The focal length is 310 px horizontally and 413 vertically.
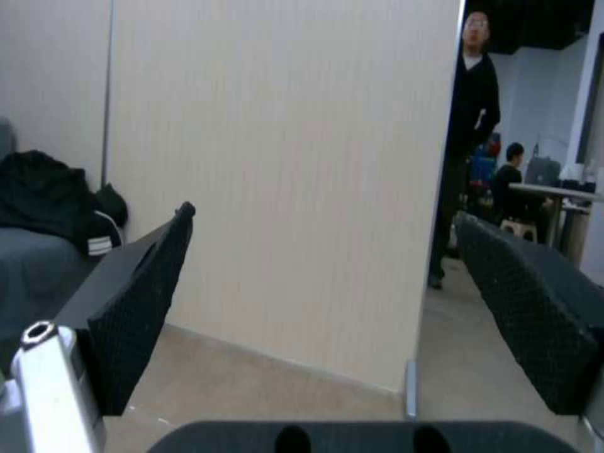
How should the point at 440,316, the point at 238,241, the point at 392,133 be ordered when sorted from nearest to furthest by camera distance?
the point at 392,133 → the point at 238,241 → the point at 440,316

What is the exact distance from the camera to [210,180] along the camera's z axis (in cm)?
117.2

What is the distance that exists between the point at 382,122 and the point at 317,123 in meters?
0.221

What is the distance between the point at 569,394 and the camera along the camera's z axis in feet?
0.234

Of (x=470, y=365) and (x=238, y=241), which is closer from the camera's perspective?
(x=238, y=241)

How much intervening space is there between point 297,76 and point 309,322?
2.178 ft

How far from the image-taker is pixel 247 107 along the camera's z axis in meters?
1.124

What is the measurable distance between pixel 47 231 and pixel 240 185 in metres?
0.635

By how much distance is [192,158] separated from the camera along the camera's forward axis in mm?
1179

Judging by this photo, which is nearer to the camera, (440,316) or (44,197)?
(44,197)

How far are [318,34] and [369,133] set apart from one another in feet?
1.018

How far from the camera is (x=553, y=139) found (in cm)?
516.4

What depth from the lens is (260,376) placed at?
106.1 cm

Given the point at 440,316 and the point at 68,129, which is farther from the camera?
the point at 440,316

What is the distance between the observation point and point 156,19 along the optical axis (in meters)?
1.163

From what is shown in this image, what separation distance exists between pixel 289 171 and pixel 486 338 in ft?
4.303

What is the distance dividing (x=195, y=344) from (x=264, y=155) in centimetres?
59.5

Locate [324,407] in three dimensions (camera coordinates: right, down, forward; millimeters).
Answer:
(66, 423, 976)

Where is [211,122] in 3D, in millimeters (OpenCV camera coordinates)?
(-346, -299, 1153)

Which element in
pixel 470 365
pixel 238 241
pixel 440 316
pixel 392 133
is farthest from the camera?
pixel 440 316

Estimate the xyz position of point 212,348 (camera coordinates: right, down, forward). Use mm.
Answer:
(-341, 338, 1163)

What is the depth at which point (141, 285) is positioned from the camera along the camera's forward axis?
8.3cm

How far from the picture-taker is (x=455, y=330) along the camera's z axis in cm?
168.9
